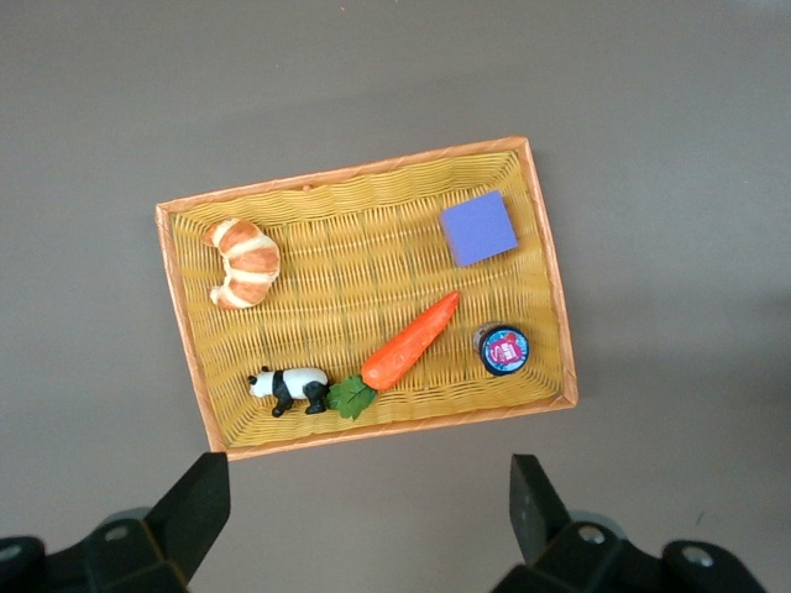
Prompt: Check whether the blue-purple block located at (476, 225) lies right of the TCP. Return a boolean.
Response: true

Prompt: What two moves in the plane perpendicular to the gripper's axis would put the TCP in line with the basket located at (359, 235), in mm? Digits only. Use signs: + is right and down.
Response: (-37, -104)

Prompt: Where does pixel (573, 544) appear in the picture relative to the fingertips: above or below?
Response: below

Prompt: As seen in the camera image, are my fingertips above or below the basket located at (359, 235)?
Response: below

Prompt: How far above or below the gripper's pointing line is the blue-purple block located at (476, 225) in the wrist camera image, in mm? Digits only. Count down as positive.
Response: -111

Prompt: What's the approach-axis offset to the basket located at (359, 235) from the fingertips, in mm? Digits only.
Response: 398

